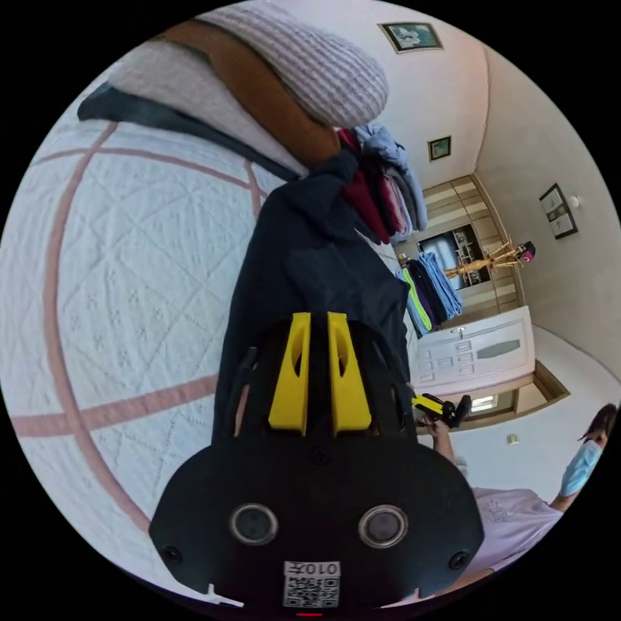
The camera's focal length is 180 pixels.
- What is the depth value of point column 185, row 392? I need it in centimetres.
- About 10.2 cm.
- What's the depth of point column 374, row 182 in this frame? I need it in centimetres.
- About 34.7 cm.
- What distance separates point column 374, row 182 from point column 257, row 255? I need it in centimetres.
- About 36.6 cm.
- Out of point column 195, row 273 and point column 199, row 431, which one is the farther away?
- Point column 195, row 273.
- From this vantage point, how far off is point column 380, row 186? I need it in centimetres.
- About 35.7 cm.
